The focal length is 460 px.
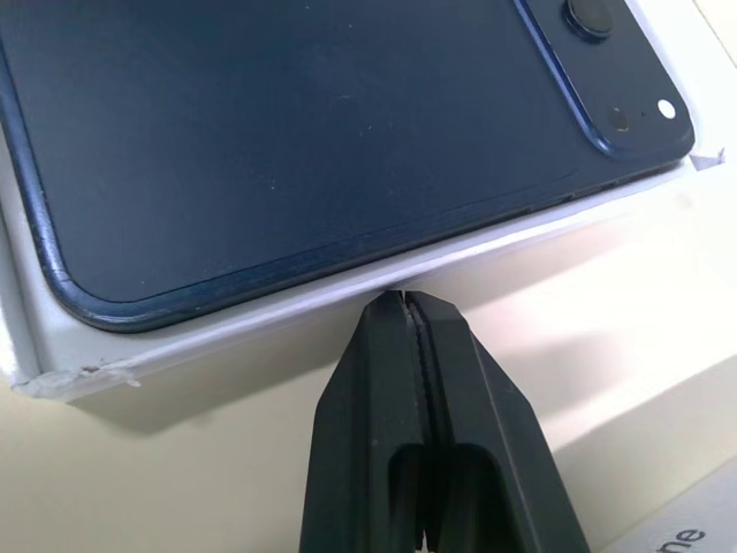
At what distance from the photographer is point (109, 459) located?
0.290 feet

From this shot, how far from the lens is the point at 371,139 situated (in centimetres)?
9.2

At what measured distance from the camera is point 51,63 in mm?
80

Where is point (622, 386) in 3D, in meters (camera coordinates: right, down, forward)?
(0.071, 0.030, 0.124)

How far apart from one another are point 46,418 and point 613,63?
0.529 ft

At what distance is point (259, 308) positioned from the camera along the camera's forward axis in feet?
0.27

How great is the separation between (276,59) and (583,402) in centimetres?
11.2

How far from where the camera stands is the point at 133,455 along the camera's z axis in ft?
0.29

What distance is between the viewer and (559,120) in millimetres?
114

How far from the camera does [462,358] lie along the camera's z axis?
0.228ft

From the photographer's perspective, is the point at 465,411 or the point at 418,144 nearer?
the point at 465,411

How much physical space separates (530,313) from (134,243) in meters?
0.10

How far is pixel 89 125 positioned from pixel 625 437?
0.14 m

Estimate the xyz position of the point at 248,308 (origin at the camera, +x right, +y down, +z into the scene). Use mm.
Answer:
(-21, 6, 82)

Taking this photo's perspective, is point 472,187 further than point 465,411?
Yes

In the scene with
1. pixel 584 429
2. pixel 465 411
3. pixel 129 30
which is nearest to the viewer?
pixel 465 411

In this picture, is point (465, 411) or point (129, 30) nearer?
point (465, 411)

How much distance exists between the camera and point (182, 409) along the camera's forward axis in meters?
0.09

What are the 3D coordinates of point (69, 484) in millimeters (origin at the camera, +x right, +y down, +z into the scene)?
(-56, 40, 86)

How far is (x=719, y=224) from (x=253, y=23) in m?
0.16

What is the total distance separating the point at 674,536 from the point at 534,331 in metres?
0.06

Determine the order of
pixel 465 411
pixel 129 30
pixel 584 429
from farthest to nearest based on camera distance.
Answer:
pixel 584 429, pixel 129 30, pixel 465 411

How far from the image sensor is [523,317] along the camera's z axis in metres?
0.12
